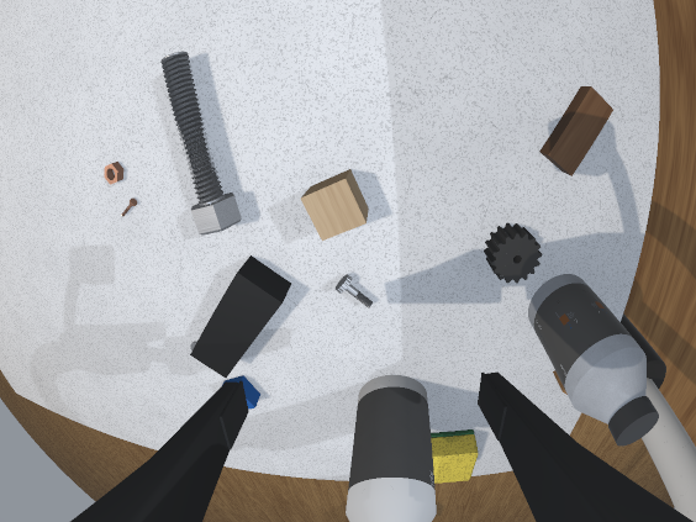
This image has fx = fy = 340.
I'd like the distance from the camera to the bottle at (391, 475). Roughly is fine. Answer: It's about 200 mm away.
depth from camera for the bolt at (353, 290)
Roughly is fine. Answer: It's 245 mm away.
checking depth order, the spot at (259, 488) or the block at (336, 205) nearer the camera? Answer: The block at (336, 205) is closer to the camera.
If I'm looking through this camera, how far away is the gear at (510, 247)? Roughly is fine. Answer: Roughly 205 mm from the viewpoint.
